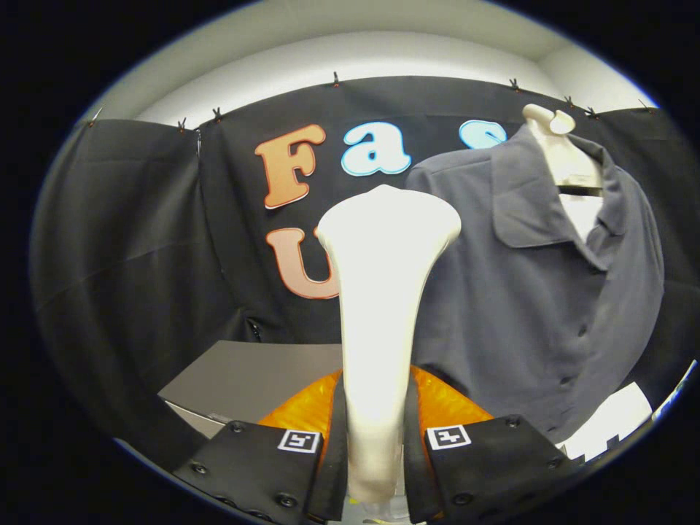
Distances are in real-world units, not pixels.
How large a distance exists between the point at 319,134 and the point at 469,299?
2.806ft

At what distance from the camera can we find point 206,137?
2.453 ft

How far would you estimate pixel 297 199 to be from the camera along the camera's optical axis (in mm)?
841

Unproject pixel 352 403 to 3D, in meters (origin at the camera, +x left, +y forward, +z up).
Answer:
(0.001, 0.099, -0.082)

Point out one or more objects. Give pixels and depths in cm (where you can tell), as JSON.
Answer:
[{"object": "pale mannequin torso", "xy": [561, 157]}, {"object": "black cloth wall", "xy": [135, 240]}, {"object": "white garment steamer", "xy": [379, 306], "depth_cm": 11.0}, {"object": "white panel", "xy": [605, 422]}, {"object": "grey collared shirt", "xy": [543, 292], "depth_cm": 18.8}]

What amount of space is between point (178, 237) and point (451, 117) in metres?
1.20

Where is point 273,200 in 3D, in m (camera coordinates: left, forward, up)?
(0.302, 0.849, 0.272)

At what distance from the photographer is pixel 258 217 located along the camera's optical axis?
34.40 inches

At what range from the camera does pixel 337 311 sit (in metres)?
0.96

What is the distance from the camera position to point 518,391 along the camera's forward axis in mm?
201

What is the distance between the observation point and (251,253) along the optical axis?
0.95 m

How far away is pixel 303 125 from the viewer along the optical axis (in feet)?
2.50

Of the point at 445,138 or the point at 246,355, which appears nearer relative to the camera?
the point at 246,355

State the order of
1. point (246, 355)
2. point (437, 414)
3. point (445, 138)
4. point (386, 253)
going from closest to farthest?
point (437, 414) < point (386, 253) < point (246, 355) < point (445, 138)

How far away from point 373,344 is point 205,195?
1025 millimetres

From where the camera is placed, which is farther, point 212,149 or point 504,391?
point 212,149

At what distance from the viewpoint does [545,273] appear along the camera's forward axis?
186 mm

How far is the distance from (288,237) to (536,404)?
93.9 centimetres
